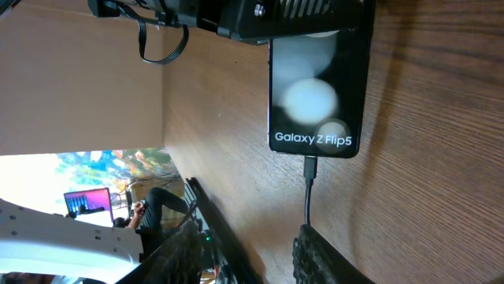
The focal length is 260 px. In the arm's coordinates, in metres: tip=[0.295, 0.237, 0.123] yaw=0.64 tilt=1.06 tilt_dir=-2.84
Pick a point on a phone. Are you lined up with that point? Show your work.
Phone: at (319, 61)
Where the gripper would land if lowered vertically: (431, 182)
Gap right in the picture ≈ -0.060 m
Gap up in the picture ≈ 0.078 m
Picture right, in the arm's axes = (cos(yaw), sin(yaw)) = (cos(0.64), sin(0.64)) = (0.802, 0.597)
Picture up, in the arm's axes = (-sin(yaw), cos(yaw)) = (-0.597, 0.802)
Move = gap right × picture right + gap up × picture up = -0.060 × (0.802, 0.597) + 0.078 × (-0.597, 0.802) = (-0.095, 0.027) m
New position = tip + move = (0.295, 0.237) + (-0.095, 0.027) = (0.200, 0.264) m
Distance to move = √((-0.095)² + 0.027²) = 0.099 m
Lined up (within 0.02 m)? 0.099 ≥ 0.02, so no
